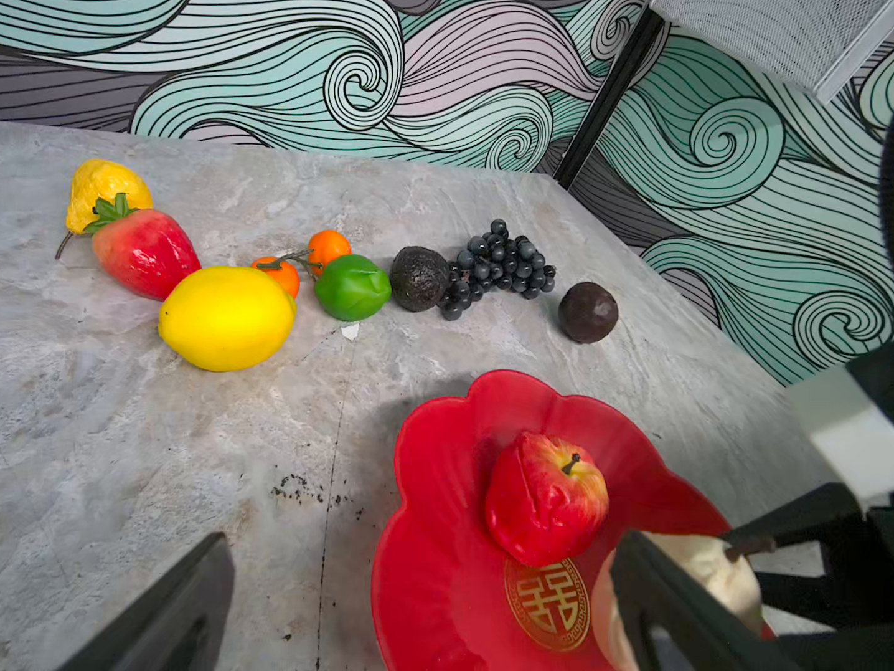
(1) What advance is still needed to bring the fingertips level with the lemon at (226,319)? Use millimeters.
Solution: Approximately 179 mm
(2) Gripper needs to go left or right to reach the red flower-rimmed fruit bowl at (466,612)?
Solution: Right
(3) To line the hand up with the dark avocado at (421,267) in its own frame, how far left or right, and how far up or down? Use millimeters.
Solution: 3 mm right, 52 mm down
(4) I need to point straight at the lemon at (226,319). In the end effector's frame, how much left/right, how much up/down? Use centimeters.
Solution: 12.4 cm left, 4.0 cm down
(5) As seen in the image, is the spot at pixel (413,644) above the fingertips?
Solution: No
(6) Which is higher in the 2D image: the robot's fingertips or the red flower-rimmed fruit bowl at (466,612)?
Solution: The robot's fingertips
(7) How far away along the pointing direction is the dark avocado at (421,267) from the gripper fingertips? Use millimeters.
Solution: Approximately 292 mm
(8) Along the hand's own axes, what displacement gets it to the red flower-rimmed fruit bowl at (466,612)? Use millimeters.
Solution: 27 mm right, 169 mm down, 82 mm forward
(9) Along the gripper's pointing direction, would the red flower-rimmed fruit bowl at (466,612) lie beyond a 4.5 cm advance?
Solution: Yes
